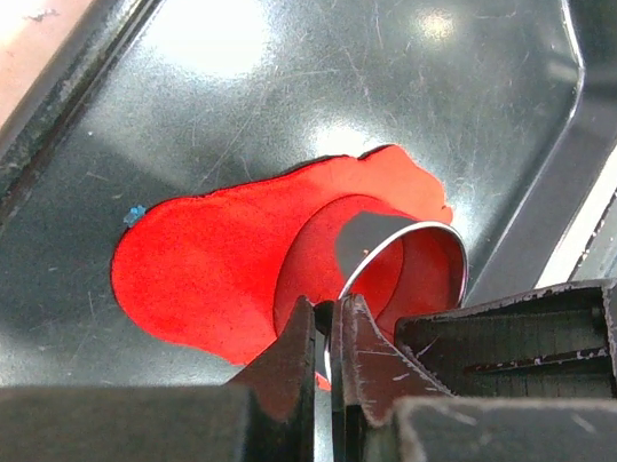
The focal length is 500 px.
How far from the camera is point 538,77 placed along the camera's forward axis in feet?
0.79

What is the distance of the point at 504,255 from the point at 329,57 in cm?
16.4

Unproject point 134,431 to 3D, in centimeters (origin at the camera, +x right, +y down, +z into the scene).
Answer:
(-1.1, 1.3, 3.2)

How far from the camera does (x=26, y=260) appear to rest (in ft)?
0.39

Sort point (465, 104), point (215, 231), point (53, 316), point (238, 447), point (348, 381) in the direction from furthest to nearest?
1. point (465, 104)
2. point (215, 231)
3. point (53, 316)
4. point (348, 381)
5. point (238, 447)

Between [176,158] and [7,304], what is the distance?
2.13 inches

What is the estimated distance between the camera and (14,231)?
0.380 feet

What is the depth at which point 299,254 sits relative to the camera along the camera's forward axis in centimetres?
16.5

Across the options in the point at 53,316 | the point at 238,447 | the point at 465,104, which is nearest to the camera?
the point at 238,447

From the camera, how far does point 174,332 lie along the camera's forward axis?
150 mm

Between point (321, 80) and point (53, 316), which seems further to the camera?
point (321, 80)

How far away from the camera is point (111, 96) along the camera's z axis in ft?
0.39

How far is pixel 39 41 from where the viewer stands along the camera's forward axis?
0.11m

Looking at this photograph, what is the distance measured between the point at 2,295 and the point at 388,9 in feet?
0.46

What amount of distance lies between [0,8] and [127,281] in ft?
0.23

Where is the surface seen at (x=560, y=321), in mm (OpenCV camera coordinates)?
(82, 29, 155)

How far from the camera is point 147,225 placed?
13.5 centimetres

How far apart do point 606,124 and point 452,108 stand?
123 millimetres

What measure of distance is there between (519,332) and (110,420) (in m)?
0.16

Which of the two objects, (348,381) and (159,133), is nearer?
(348,381)

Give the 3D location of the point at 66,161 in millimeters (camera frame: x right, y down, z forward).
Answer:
(-56, -16, 118)

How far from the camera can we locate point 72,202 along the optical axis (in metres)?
0.12

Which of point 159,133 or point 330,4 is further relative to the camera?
point 330,4
